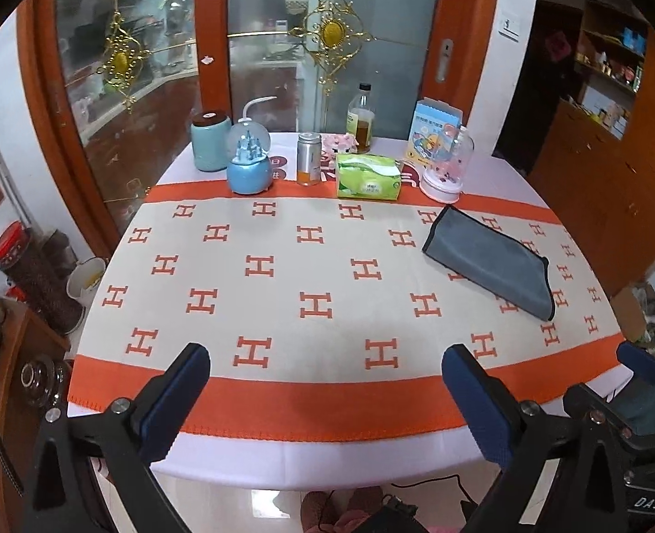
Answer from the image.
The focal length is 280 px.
Question: What's the range from the camera to the bottle seen at (361,120)? No need to be exact. Use a full sentence.
Answer: The estimated depth of the bottle seen at (361,120) from the camera is 68 cm.

Question: i need the depth for the green tissue pack seen at (369,181)
No need to be exact. Use a full sentence.
Answer: In this image, the depth of the green tissue pack seen at (369,181) is roughly 56 cm.

Question: Straight-line distance, the blue snow globe seen at (249,163) to the table seen at (279,396)? No need to be exact. Use a full sentence.
Answer: Going straight from the blue snow globe seen at (249,163) to the table seen at (279,396) covers 44 cm.

Question: From this vantage point, how far off is the grey towel seen at (489,261)? No need to be exact. Use a full sentence.
Answer: Seen from the camera, the grey towel seen at (489,261) lies at a depth of 49 cm.

Question: Order the spot at (167,302) and the table seen at (279,396) by distance to the camera: which is closest? Use a full sentence.
Answer: Of the spot at (167,302) and the table seen at (279,396), nearest the camera position is the table seen at (279,396).

Question: Which is the more distant of the can seen at (310,165) and the spot at (349,364)? Use a full sentence.
Answer: Comparing the can seen at (310,165) with the spot at (349,364), the object at greater depth is the can seen at (310,165).

Question: I'd like the distance from the camera to the blue snow globe seen at (249,163). No need to be exact. Use a full sentence.
Answer: As far as I can tell, the blue snow globe seen at (249,163) is 54 cm from the camera.

